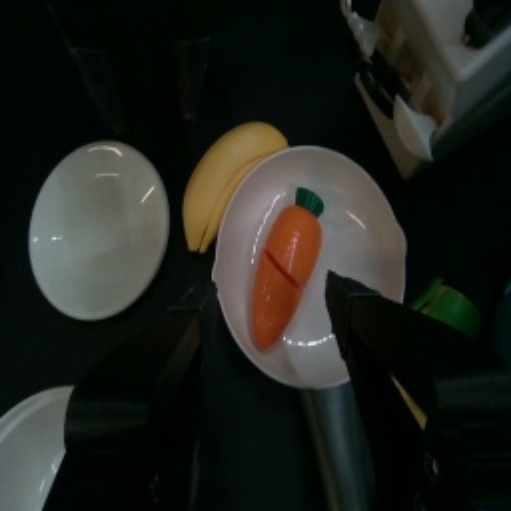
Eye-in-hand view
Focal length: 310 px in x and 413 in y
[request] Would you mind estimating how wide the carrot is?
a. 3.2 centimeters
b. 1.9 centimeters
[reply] a
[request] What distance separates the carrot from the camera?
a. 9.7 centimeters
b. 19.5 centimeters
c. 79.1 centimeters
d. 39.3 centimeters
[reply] b
